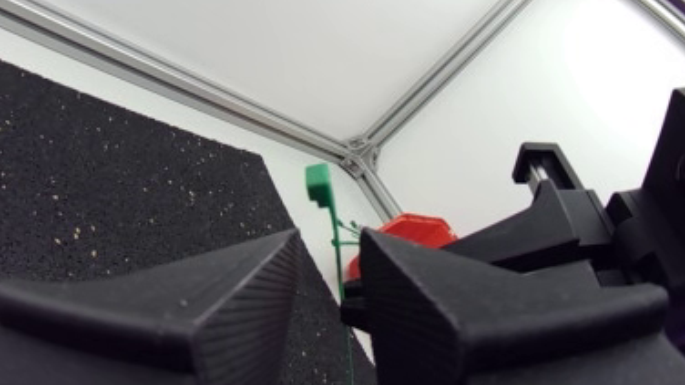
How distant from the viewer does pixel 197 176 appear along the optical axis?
1.551 ft

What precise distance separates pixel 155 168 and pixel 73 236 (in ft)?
0.496

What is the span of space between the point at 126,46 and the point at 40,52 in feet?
0.405

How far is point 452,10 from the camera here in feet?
2.544

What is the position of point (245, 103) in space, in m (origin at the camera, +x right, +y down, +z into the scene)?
(-0.165, -0.148, 0.671)

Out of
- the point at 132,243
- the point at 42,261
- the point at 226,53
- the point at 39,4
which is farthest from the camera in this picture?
the point at 226,53

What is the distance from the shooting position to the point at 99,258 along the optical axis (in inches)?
11.35

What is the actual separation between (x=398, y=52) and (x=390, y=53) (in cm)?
2.0

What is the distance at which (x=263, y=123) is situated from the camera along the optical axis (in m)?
0.716

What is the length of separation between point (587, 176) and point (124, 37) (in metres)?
0.834

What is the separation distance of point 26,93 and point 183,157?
20.6cm

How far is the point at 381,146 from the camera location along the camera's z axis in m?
0.971

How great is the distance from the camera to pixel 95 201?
31.9cm

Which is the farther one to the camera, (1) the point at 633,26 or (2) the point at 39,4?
(1) the point at 633,26

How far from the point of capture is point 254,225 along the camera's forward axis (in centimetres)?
49.8

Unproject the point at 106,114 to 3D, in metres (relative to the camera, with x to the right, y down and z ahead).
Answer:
(-0.263, -0.079, 0.401)

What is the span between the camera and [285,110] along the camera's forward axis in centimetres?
77.5

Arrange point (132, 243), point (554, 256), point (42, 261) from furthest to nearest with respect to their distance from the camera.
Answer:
point (132, 243), point (42, 261), point (554, 256)

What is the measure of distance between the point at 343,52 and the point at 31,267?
2.065 ft

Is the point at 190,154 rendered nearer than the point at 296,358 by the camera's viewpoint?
No

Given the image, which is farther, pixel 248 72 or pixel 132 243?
pixel 248 72

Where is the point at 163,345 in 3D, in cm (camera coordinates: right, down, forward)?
(-1.9, 1.7, 4.0)

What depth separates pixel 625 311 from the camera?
0.039m
